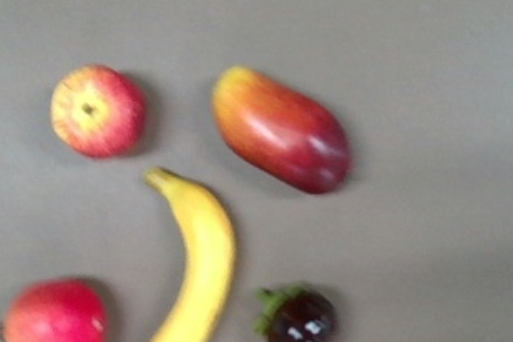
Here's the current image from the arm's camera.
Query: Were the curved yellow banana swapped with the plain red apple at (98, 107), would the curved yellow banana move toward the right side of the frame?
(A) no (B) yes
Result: A
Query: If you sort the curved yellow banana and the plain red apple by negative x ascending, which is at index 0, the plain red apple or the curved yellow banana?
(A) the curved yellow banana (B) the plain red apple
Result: A
